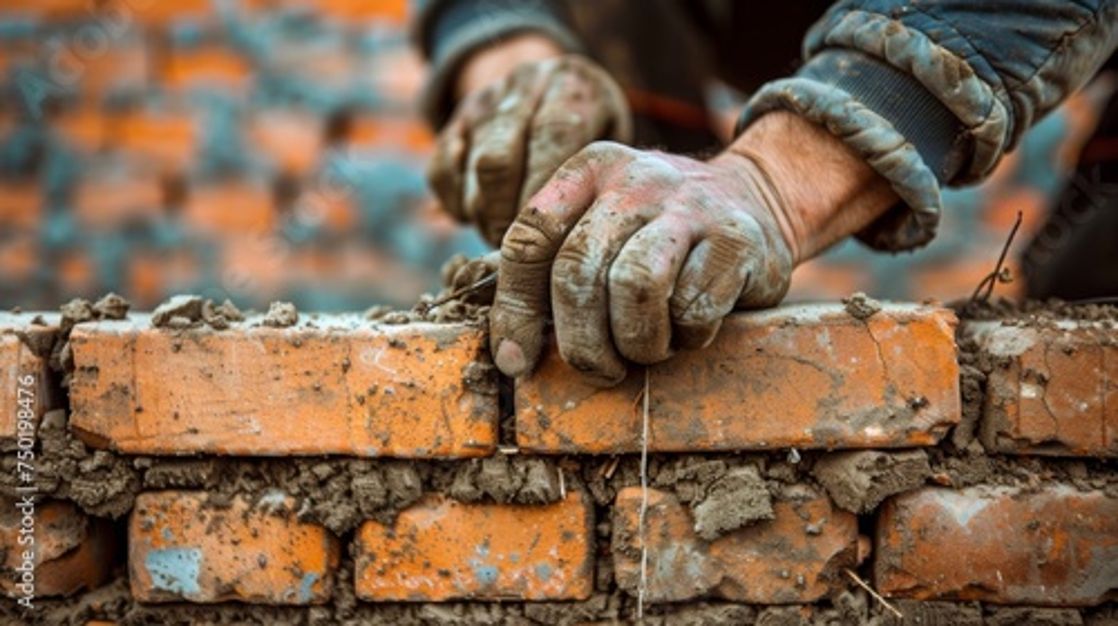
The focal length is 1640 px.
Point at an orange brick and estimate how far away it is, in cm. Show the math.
Location: (763, 390)
Opposite edges: (517, 416), (955, 363)
Size in the image = √((955 − 517)² + (416 − 363)²) = 441 px
True size ≈ 22.5 cm
Distance from the camera = focal length × true size ÷ size in the image = 1640 × 22.5 ÷ 441 = 83.7 cm
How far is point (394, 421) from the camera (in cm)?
84.6
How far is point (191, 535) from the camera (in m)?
0.869
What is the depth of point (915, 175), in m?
0.885
